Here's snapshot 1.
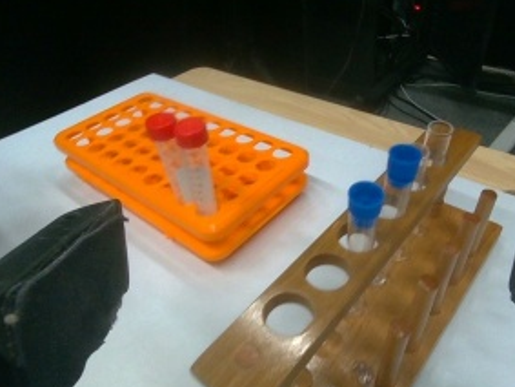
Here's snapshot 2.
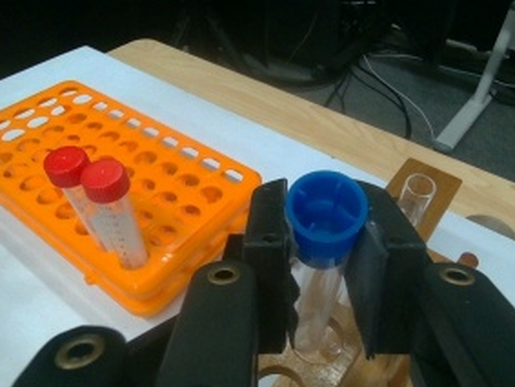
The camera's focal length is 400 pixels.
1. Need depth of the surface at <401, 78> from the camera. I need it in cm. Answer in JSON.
{"value_cm": 173.0}
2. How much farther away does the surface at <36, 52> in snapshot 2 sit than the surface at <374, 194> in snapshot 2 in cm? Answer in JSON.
{"value_cm": 104.1}
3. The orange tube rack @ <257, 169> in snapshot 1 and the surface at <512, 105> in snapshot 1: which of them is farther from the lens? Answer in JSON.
{"value": "surface at <512, 105> in snapshot 1"}
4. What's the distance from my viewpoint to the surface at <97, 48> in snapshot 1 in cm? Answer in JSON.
{"value_cm": 121.2}
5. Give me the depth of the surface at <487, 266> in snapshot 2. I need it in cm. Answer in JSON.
{"value_cm": 28.7}
